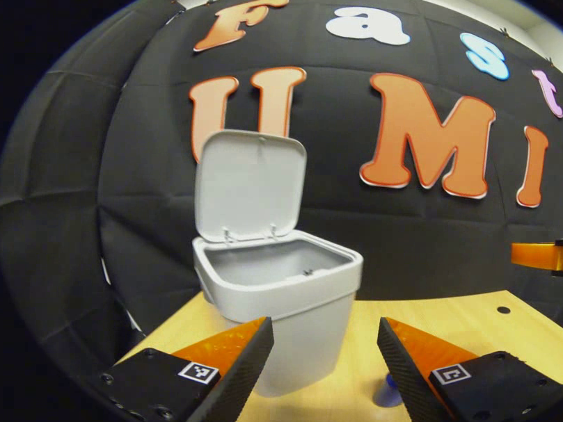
* **lens-to-point at x=278, y=107 distance:** 47.2 cm.
* **spatial distance the point at x=229, y=336 to the bin at x=287, y=290:** 11.5 cm.
* **excess range of the point at x=189, y=130 relative to the point at x=275, y=325:** 35.5 cm.
* **dist the point at x=275, y=325 to the point at x=316, y=294:** 6.6 cm.
* **the bin at x=287, y=290 depth from viewpoint:** 22.1 cm.
* **depth reading for the point at x=229, y=336:** 11.3 cm.
* **the point at x=189, y=130–the point at x=278, y=107 distance:** 28.5 cm.
